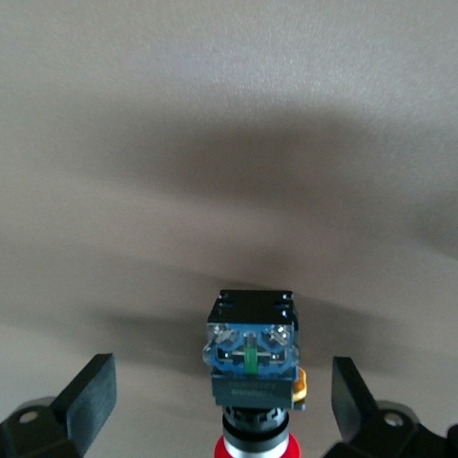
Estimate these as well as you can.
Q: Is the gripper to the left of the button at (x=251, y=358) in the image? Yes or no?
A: yes
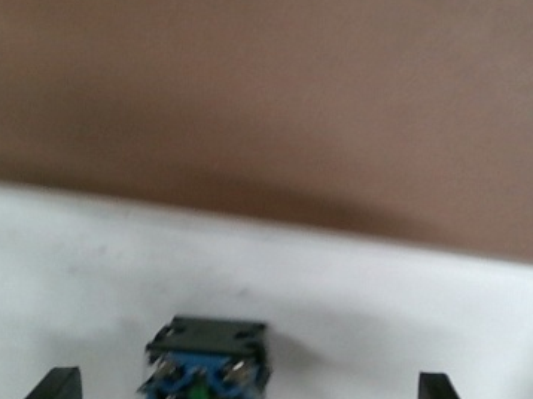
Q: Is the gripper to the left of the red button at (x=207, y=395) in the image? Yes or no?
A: no
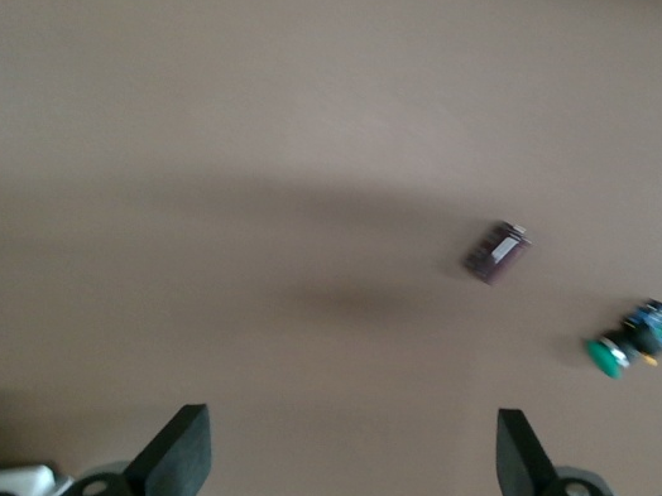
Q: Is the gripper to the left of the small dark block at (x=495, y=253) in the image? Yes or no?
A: yes
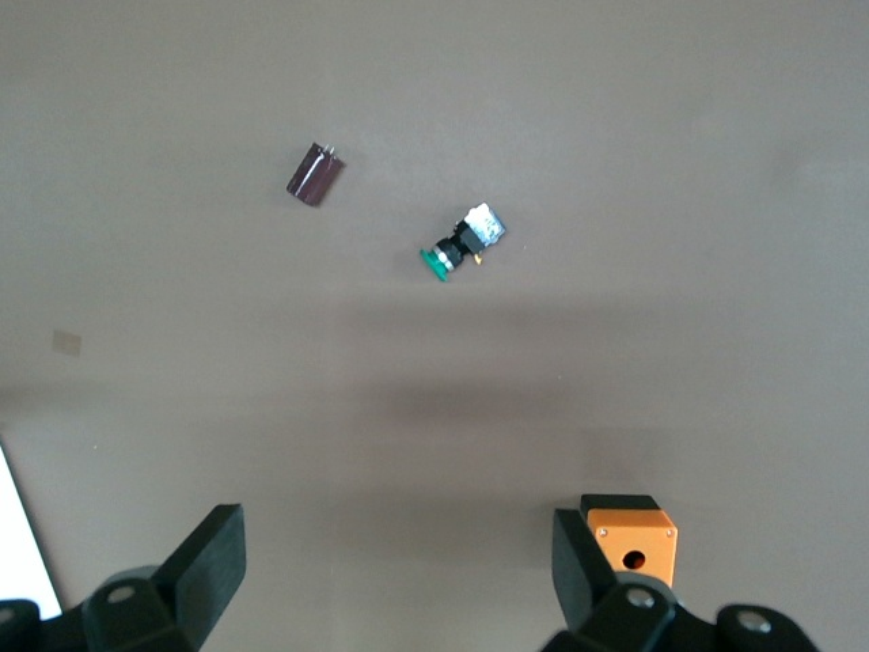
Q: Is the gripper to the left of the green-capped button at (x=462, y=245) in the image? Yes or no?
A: yes
